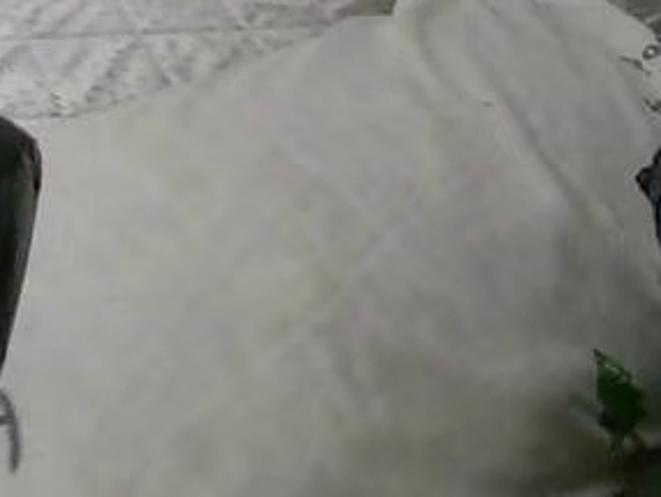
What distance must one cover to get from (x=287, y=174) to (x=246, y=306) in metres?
0.08

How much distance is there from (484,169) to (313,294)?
0.13 m

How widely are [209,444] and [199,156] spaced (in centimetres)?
14.7

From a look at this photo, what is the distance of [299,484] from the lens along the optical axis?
0.34 meters

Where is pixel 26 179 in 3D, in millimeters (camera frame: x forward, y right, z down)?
(99, -32, -7)

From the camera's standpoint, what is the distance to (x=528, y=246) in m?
0.44

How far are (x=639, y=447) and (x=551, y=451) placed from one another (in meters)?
0.07

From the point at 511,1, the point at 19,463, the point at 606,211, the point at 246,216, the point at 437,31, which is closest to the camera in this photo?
the point at 19,463

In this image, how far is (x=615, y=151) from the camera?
1.696 feet

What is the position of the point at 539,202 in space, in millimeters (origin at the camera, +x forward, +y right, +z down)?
(460, 100, -23)

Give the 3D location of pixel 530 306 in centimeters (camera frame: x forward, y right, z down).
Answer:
(42.3, 8.6, 2.4)

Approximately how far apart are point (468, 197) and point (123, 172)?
0.528 ft

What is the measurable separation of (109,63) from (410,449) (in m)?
0.47

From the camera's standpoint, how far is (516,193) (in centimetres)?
45.9

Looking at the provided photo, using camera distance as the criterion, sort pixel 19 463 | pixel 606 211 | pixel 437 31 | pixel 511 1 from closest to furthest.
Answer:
pixel 19 463 → pixel 606 211 → pixel 437 31 → pixel 511 1

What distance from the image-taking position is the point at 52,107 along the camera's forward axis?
666 millimetres

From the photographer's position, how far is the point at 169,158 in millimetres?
437

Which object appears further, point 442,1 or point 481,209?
point 442,1

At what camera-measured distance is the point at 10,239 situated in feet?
0.30

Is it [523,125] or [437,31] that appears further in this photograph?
[437,31]

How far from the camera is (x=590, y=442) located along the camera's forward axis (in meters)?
0.42

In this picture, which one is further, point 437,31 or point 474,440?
point 437,31

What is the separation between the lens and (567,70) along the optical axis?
0.57 meters
